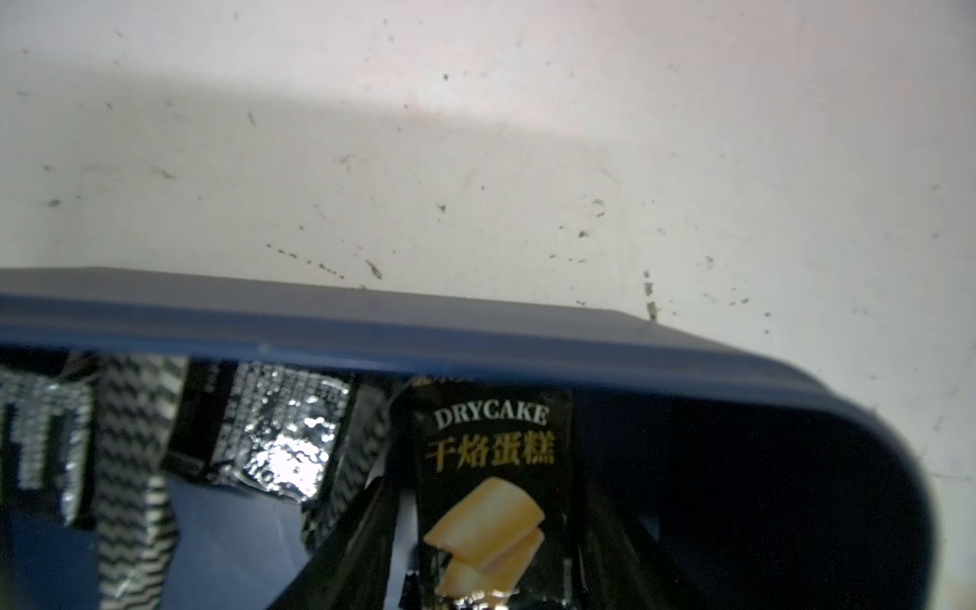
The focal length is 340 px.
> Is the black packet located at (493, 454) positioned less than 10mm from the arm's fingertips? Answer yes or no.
No.
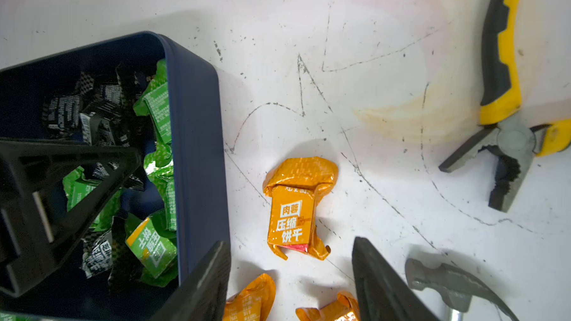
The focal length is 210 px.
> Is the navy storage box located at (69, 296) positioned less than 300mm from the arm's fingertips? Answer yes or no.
Yes.
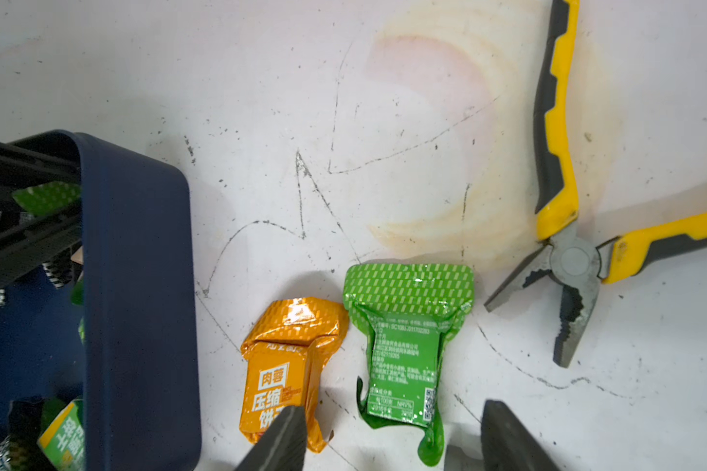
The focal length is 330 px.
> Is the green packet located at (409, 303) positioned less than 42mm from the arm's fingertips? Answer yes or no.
No.
